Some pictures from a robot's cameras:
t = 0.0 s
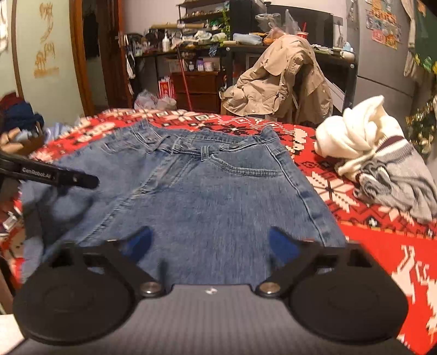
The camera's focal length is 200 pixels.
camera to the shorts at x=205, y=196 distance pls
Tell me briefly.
24.0 cm from the camera.
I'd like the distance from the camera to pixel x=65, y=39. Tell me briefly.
I'd say 116.1 cm.
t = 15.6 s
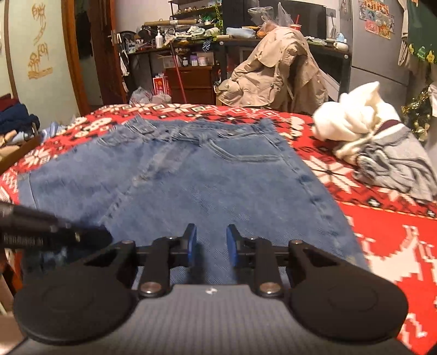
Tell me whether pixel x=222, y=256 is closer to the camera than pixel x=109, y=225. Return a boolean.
True
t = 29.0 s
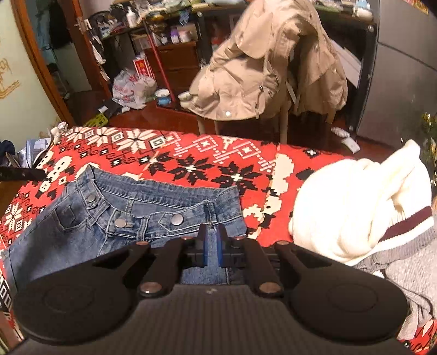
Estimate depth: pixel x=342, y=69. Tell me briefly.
Maybe 57.7 cm.
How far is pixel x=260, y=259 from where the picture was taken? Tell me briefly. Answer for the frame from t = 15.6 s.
Estimated at 7.1 cm.
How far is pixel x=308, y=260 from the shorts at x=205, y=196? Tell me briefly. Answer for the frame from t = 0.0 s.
About 18.0 cm.
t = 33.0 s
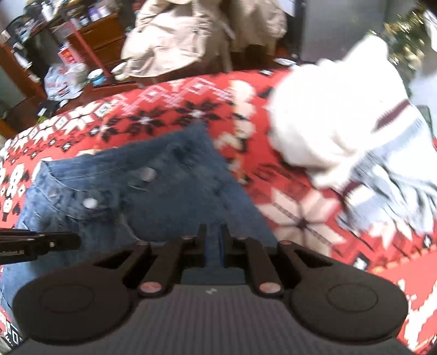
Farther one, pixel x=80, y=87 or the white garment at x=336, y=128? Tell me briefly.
My answer is pixel x=80, y=87.
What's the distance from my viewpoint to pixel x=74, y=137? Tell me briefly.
Estimated at 32.4 cm.
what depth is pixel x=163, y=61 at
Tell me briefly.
56.7 cm or so.
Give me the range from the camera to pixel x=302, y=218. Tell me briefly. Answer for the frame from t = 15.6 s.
Somewhere near 18.4 cm.
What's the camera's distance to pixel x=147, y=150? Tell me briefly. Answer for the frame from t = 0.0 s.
I'd say 34.5 cm.
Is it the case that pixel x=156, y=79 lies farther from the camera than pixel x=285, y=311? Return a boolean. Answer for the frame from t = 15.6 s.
True
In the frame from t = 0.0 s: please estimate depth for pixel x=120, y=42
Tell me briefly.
Depth: 163.7 cm.
